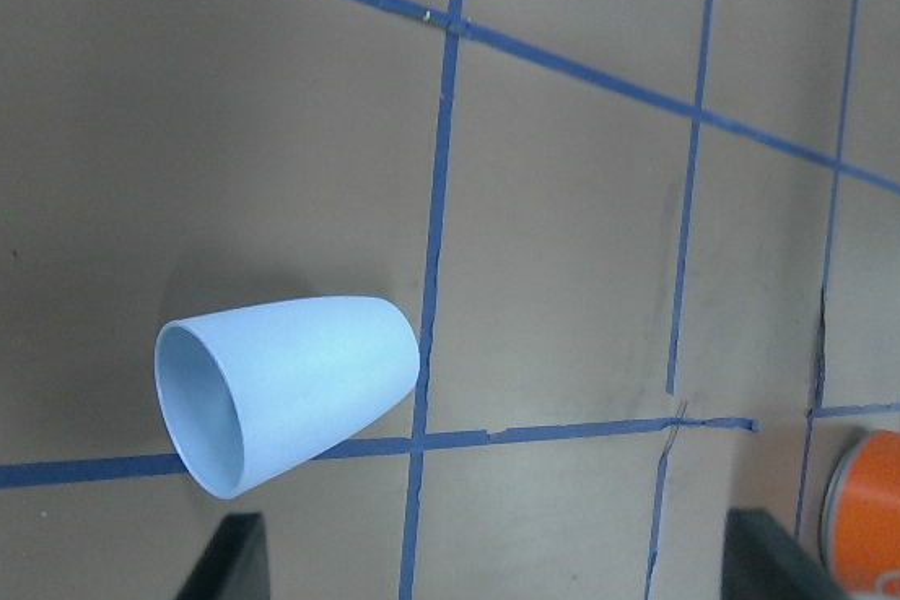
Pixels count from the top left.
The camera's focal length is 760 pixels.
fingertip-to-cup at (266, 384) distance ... 158 millimetres
